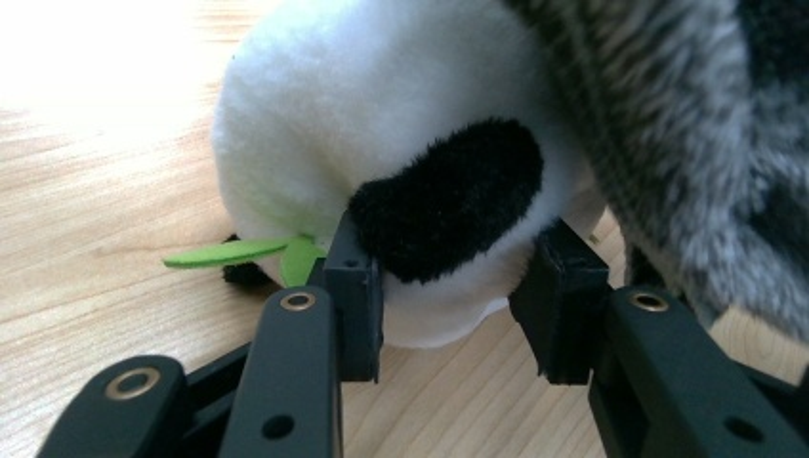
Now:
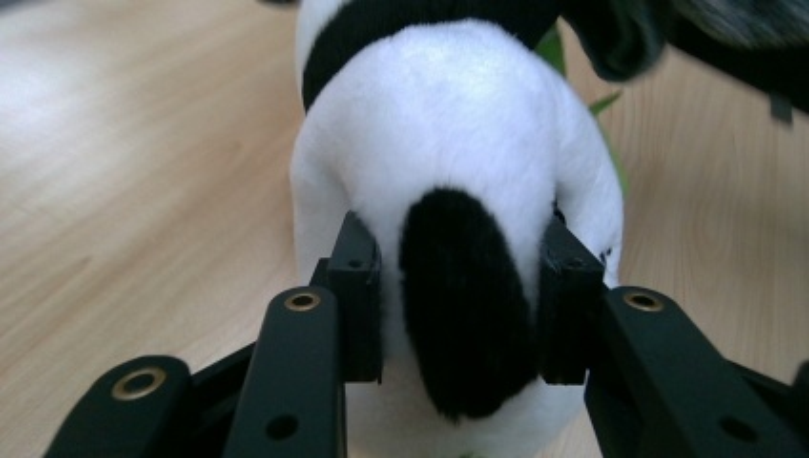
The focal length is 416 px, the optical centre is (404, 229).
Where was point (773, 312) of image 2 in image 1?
out of view
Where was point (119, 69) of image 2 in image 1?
out of view
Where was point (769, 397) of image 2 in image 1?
on the gripper
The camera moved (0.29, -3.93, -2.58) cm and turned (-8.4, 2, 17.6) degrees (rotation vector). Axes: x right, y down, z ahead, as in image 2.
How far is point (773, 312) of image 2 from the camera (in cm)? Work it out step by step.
Match in image 1: out of view, so can't triangulate
Depth by eye ≈ 26.8 cm
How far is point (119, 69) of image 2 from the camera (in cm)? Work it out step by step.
Match in image 1: out of view, so can't triangulate
Depth by eye ≈ 26.4 cm
